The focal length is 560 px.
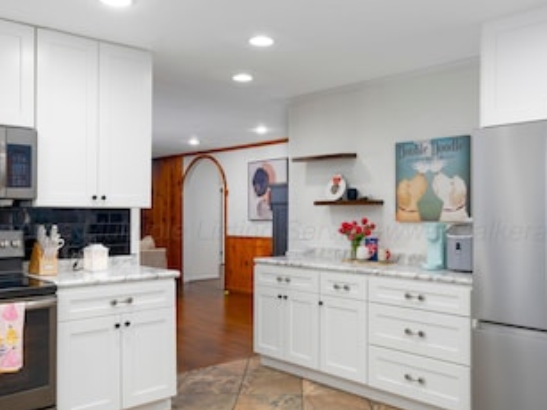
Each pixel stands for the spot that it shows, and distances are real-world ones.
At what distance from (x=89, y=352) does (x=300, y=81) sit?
266cm

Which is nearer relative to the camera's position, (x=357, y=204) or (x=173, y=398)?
(x=173, y=398)

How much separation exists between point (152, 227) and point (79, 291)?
24.4 ft

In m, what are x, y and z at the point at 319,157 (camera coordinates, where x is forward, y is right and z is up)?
(4.87, 0.40, 0.40)

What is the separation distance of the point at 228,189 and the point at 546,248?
22.3 feet

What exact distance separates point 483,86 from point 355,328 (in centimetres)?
176

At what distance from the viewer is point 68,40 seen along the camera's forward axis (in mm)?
3437

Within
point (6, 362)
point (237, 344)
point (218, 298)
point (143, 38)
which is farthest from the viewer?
point (218, 298)

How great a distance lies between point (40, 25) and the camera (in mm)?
3320

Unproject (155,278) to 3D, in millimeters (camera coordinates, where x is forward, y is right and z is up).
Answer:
(3373, -705, -450)

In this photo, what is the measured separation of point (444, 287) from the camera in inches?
129

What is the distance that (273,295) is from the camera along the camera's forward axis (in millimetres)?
4401

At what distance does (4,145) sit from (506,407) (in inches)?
120

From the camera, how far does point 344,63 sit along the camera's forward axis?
13.3 ft

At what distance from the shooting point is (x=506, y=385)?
2.89 meters

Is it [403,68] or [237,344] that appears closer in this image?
[403,68]

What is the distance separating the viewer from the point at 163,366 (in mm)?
3422

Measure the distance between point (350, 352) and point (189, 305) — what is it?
4011 mm

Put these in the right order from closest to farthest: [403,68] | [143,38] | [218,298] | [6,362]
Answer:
[6,362] < [143,38] < [403,68] < [218,298]

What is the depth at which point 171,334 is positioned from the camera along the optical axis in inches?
137

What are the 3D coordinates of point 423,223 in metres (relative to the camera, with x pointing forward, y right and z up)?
(4.19, 1.13, -0.15)

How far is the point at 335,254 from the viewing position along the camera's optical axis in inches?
189

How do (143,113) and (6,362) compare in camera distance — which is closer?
(6,362)
